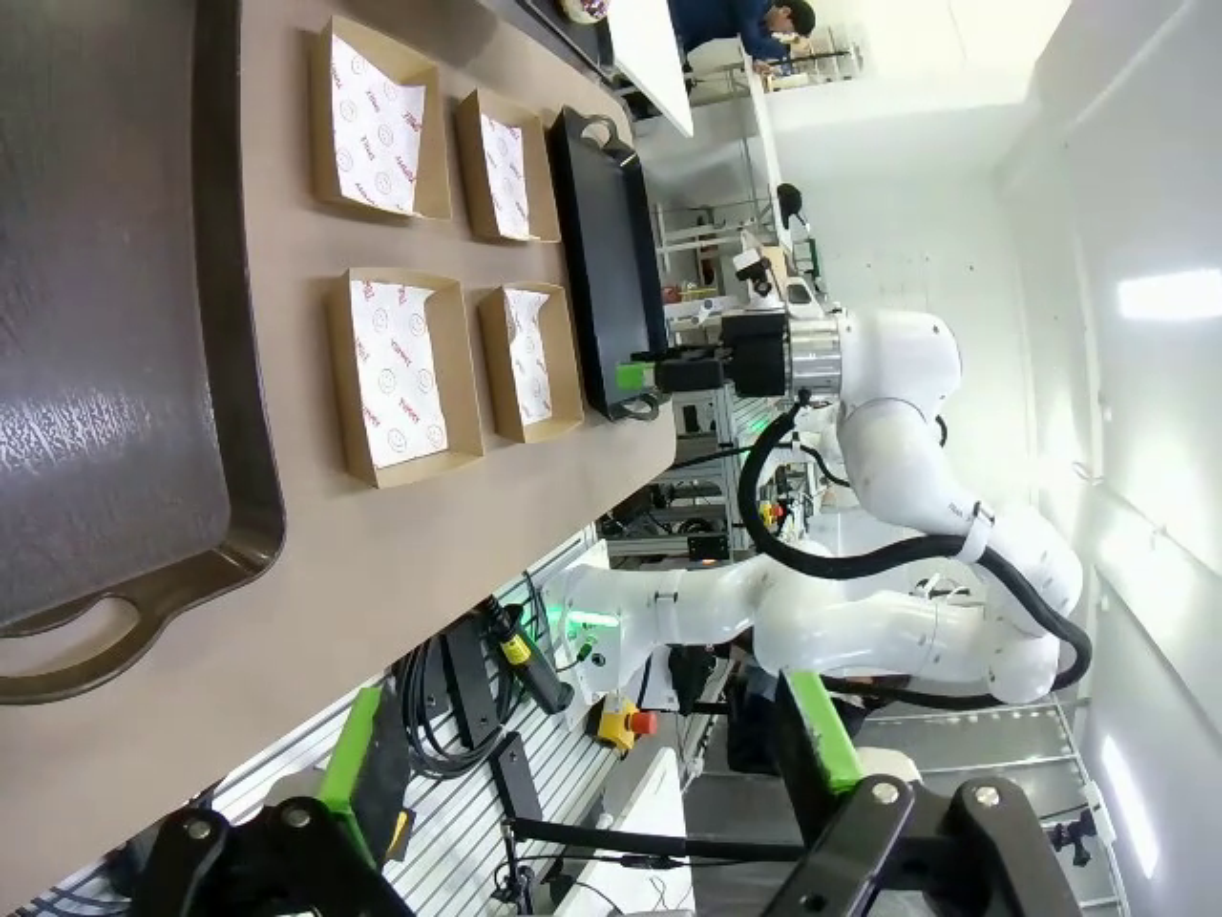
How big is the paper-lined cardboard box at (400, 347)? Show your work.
True span ≈ 15.7 cm
Opposite edges: (391, 270), (417, 481)
Span in the image = √((417 - 391)² + (481 - 270)²) = 213 px
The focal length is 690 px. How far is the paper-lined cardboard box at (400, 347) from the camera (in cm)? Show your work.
Distance = focal length · true span / span in the image = 690 · 15.7 / 213 = 50.9 cm
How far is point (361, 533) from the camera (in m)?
0.444
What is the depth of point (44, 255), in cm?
23.2
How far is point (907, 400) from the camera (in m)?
0.643
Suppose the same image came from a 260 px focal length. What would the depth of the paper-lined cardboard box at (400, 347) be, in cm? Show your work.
Distance = focal length · true span / span in the image = 260 · 15.7 / 213 = 19.2 cm
